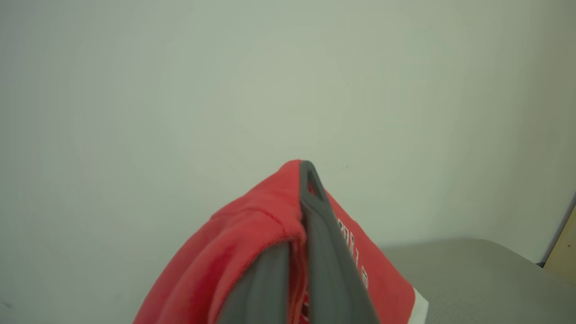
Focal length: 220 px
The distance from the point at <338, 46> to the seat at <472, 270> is 59.1 cm.
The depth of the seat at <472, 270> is 49.8 cm.
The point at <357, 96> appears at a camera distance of 50.7 cm.
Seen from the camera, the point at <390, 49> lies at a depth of 48.1 cm.
